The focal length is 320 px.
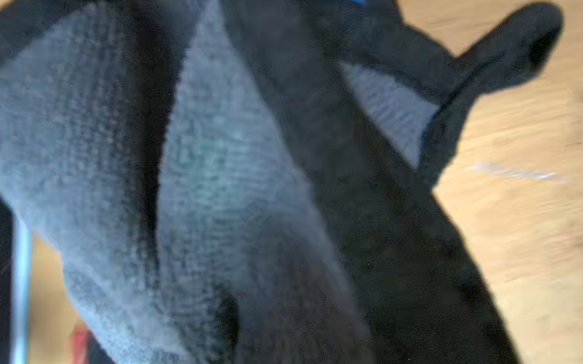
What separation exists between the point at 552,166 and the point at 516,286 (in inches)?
3.42

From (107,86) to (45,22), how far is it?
0.014m

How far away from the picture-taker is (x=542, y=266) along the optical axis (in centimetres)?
26.2

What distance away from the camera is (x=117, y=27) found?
0.056 m

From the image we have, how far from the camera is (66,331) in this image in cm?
28.6

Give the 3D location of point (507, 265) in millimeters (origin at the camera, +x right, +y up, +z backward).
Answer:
(156, -57, -264)

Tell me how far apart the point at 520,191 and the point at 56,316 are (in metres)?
0.420

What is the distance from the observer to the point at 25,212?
0.059m

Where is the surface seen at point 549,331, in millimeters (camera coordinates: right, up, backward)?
(180, -99, -257)

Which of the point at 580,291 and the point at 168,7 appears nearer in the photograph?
the point at 168,7

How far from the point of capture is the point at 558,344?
256mm

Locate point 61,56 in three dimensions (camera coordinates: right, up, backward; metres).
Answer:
(-0.041, 0.021, -0.052)

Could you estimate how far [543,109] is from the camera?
271 millimetres

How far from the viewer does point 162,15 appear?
0.199 ft

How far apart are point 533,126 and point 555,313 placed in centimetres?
12.7

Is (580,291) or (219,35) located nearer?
(219,35)

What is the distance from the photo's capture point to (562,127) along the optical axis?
269 mm

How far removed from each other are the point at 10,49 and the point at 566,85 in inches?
13.29

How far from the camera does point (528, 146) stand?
27.0 cm

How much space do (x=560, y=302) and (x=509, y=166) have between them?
9.5cm
